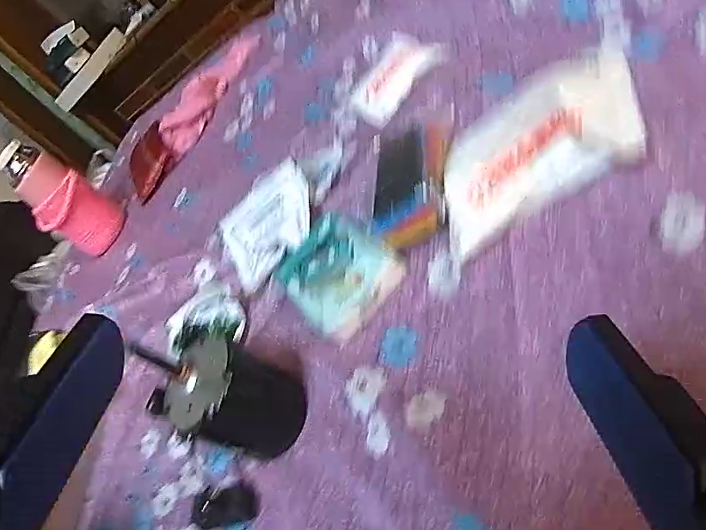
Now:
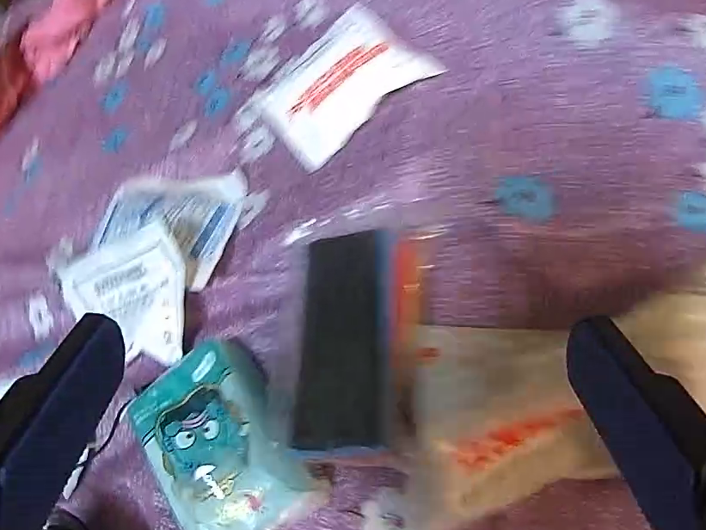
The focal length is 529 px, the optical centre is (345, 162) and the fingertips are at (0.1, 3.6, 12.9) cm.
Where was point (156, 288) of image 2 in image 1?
[291, 206]
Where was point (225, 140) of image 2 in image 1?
[327, 129]
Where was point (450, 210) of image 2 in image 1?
[457, 105]
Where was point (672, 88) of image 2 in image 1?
out of view
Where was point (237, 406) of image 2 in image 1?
[346, 235]
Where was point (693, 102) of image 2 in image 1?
[585, 1]
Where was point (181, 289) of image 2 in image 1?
[307, 203]
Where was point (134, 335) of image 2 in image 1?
[278, 238]
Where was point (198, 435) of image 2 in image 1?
[322, 259]
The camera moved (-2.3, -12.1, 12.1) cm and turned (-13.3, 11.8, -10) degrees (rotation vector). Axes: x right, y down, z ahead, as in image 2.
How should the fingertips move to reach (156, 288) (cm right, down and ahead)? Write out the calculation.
In image 1: (291, 206)
Lens distortion: noticeable, but triangulation still works here
Corrected for the turn = (291, 206) rotated by (13.3, -11.8, 10) degrees = (180, 61)
Disparity in y = 61 - 288 = -227 px
Pixels from centre = 61 - 162 = -101 px
Depth = (focal length * move down - pixels from centre * move ahead) / disparity = (529 * (-12.1) - (-101) * 12.1) / (-227) = (-6400.9 - (-1222.1)) / (-227) = -5178.8 / (-227) = 22.8 cm
Right of the camera ≈ -8.7 cm
Down from the camera ≈ 5.8 cm
From the fingertips = (right, down, depth) - fingertips = (-8.7, 5.8, 22.8) - (0.1, 3.6, 12.9) = (-8.8, 2.2, 9.9) cm
If I closed now, would that point be between the fingertips? no
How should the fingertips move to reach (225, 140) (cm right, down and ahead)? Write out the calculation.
In image 1: (327, 129)
Lens distortion: small
Corrected for the turn = (327, 129) rotated by (13.3, -11.8, 10) degrees = (230, -14)
Disparity in y = -14 - 140 = -154 px
Pixels from centre = -14 - 162 = -176 px
Depth = (focal length * move down - pixels from centre * move ahead) / disparity = (529 * (-12.1) - (-176) * 12.1) / (-154) = (-6400.9 - (-2129.6)) / (-154) = -4271.3 / (-154) = 27.7 cm
Right of the camera = (x - centre x) * depth / focal length = (225 - 345) * 27.7 / 529 = -6.3 cm
Down from the camera = (y - centre y) * depth / focal length = (140 - 162) * 27.7 / 529 = -1.2 cm
From the fingertips = (right, down, depth) - fingertips = (-6.3, -1.2, 27.7) - (0.1, 3.6, 12.9) = (-6.4, -4.8, 14.8) cm
If I closed now, would that point be between the fingertips? no
